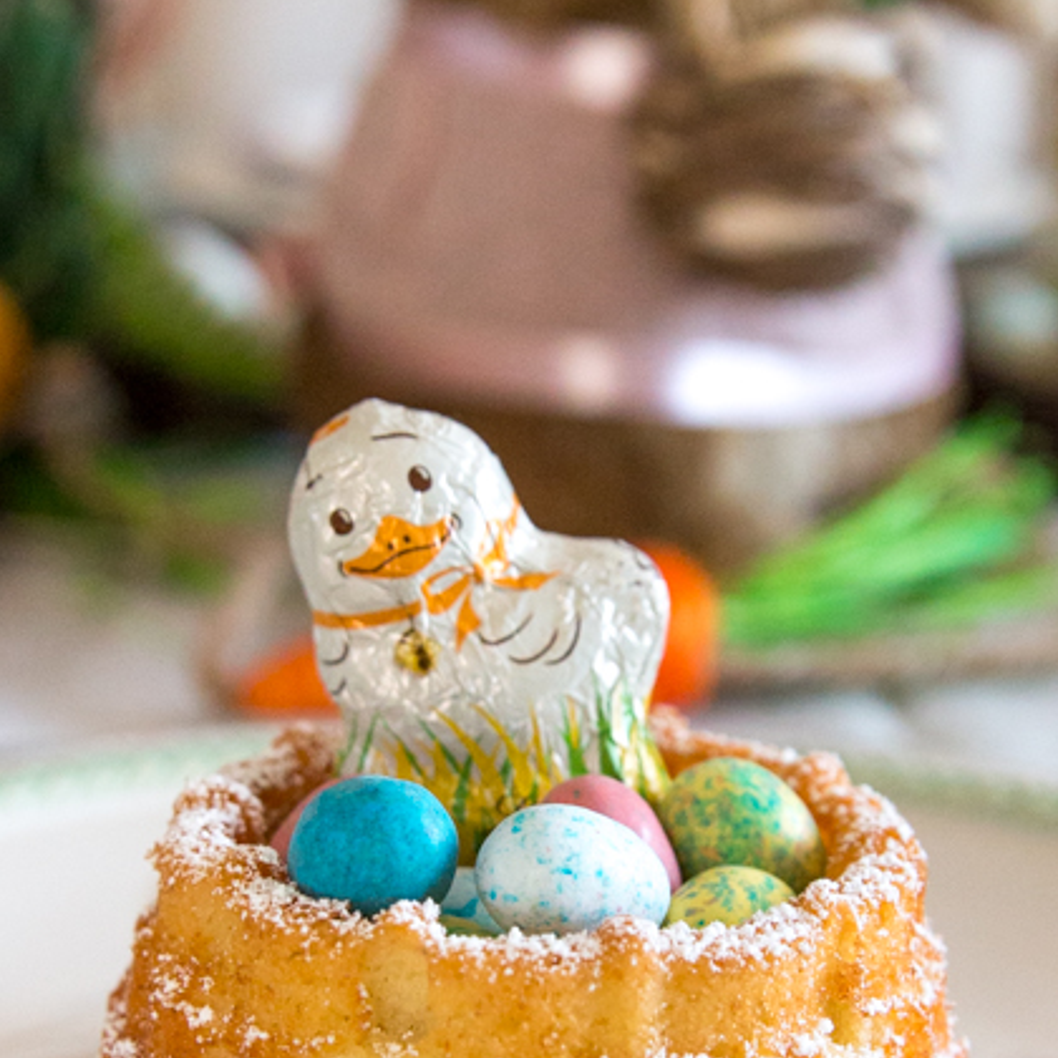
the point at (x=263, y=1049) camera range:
14.2 in
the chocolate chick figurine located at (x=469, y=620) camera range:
15.4 in
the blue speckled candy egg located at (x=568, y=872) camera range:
14.4 in
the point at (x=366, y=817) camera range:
14.6 in
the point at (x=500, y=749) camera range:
15.5 in
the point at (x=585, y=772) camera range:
15.6 in
